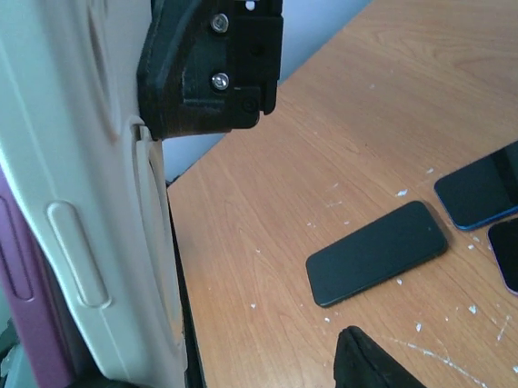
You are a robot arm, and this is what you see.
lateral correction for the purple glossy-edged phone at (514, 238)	right
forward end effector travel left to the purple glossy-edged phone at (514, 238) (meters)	0.190
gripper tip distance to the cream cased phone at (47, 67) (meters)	0.077
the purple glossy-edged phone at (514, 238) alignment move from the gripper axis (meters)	0.222 to the right / 0.082 down
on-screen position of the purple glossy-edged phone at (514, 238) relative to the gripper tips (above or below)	above
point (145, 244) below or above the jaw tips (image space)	above
